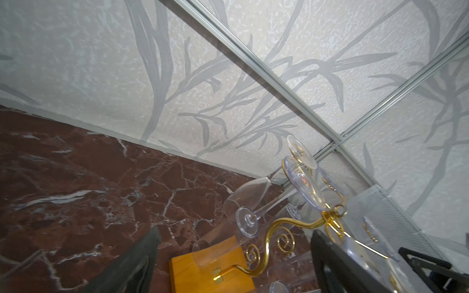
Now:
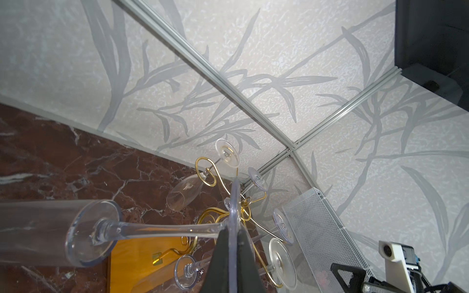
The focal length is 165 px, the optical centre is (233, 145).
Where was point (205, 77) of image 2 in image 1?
[248, 71]
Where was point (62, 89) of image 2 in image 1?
[109, 101]
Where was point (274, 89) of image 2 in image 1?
[321, 76]
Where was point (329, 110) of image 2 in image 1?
[382, 94]
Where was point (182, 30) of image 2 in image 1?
[225, 21]
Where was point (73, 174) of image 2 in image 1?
[126, 188]
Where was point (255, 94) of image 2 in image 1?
[300, 83]
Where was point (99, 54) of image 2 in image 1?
[142, 59]
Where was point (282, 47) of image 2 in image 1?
[334, 25]
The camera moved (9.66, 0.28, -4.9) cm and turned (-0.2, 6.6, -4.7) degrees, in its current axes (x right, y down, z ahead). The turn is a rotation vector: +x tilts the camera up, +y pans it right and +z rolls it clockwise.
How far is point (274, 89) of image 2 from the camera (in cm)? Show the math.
Match in image 1: (321, 76)
Lens distortion: small
With the camera's turn undone = (321, 76) rotated by (0.2, -6.6, 4.7) degrees = (303, 85)
Disparity in x = 303 - 274 = 29 px
Pixels from centre = 303 - 233 = 70 px
Depth = (focal length * move right - pixels from centre * move ahead) / disparity = (165 * 9.66 - 70 * (-4.9)) / 29 = (1593.9 - (-343)) / 29 = 1936.9 / 29 = 66.8 cm
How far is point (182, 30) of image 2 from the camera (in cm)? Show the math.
Match in image 1: (225, 21)
Lens distortion: small, but non-square pixels can throw off triangulation
Depth by eye ~ 44.2 cm
